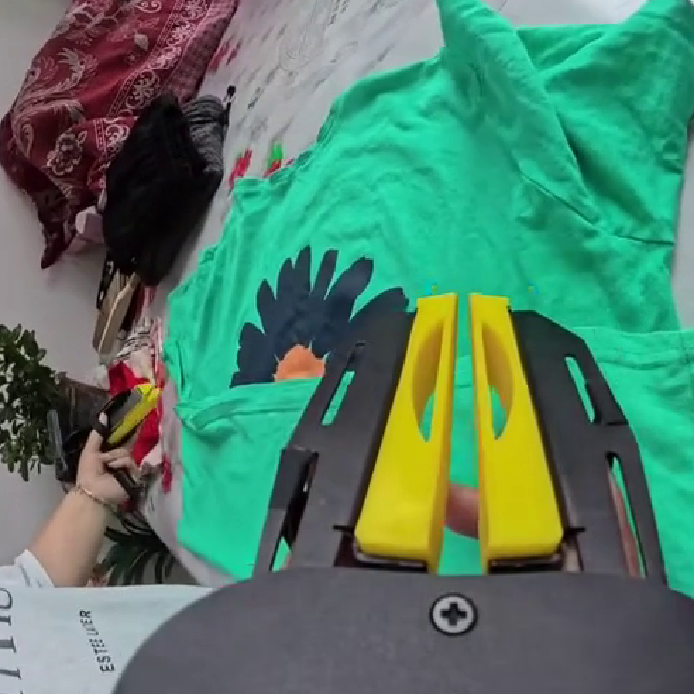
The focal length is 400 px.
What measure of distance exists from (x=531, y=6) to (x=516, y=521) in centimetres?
40.8

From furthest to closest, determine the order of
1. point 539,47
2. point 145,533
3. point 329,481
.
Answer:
point 145,533
point 539,47
point 329,481

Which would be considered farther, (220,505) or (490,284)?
(220,505)

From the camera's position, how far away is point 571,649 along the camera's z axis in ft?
0.124

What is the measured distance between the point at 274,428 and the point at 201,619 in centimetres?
40.1

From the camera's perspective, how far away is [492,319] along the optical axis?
0.102 m

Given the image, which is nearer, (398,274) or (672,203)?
(672,203)

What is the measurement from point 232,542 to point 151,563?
141.4 centimetres

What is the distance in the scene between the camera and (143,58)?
3.661 ft

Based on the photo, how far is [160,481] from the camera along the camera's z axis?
2.721 ft

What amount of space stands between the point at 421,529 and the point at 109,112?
60.74 inches

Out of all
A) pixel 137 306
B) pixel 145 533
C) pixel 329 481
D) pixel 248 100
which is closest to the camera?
pixel 329 481

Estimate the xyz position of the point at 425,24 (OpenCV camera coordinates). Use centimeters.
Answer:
(7.1, -36.7, 35.7)

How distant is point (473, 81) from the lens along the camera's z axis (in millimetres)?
258

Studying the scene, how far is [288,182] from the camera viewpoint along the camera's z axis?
1.670ft

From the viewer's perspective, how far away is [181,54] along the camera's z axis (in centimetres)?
114.6

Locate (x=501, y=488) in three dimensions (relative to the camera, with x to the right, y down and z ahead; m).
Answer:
(0.027, 0.026, 0.066)

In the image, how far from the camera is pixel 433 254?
30.0cm

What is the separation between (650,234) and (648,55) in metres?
0.111

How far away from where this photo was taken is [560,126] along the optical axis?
18.8 cm

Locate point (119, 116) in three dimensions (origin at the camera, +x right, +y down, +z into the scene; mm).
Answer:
(-807, -728, 1110)

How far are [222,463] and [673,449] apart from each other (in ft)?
1.741

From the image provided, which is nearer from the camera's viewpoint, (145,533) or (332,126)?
(332,126)
